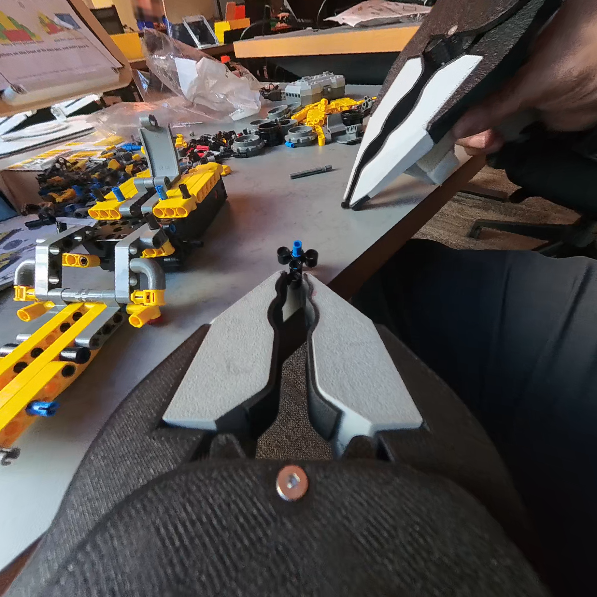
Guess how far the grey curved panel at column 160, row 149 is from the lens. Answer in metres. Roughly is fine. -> 0.19
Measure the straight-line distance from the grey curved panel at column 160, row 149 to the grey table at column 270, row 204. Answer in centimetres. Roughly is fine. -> 9
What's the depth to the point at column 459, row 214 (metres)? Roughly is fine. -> 1.40
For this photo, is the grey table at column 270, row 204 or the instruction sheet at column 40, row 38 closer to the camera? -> grey table
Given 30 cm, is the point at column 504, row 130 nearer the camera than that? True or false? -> True.
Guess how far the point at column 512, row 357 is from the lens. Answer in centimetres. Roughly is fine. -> 22
